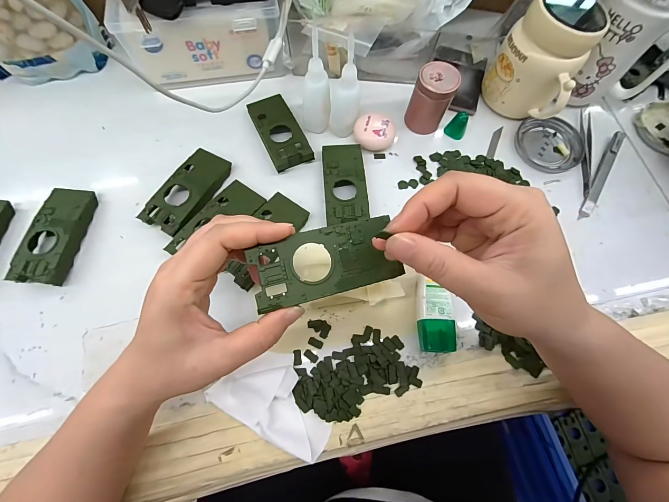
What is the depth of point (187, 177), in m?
0.321
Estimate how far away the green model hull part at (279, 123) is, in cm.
35.7
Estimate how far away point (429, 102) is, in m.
0.329
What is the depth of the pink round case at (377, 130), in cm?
35.8
